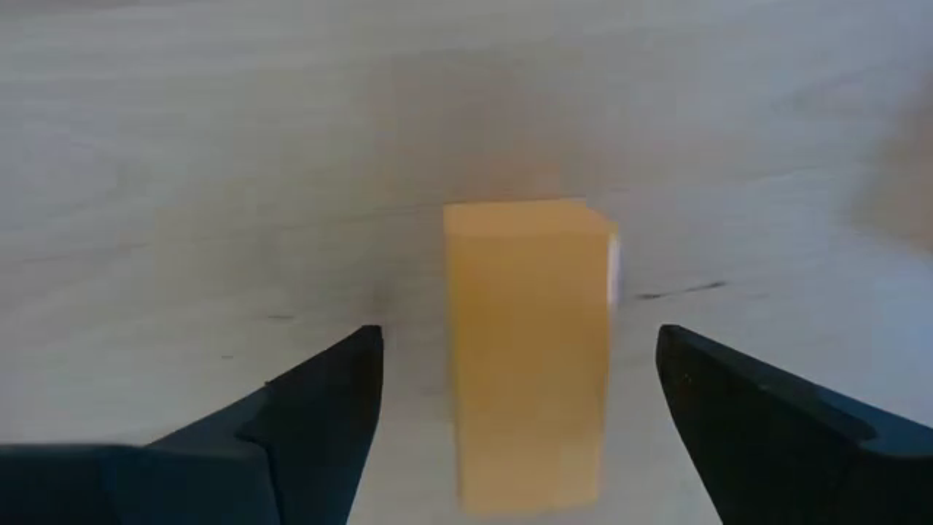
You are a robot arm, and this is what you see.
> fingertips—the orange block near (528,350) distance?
Close to 1.9 centimetres.
